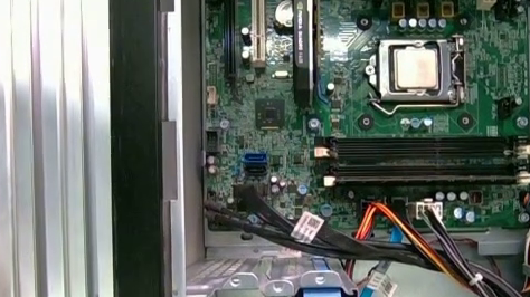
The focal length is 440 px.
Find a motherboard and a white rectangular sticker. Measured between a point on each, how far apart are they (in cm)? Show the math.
Motherboard: at (366, 63), depth ≈ 33.0 cm
White rectangular sticker: at (309, 224), depth ≈ 25.8 cm
Difference in the image plane ≈ 12.7 cm
Depth difference = 33.0 - 25.8 = 7.2 cm
Straight-line distance = √(difference in the image plane² + depth difference²) = √(12.7² + 7.2²) = 14.6 cm
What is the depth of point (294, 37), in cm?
26.2
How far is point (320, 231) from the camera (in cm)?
26.0
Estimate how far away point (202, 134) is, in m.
0.324
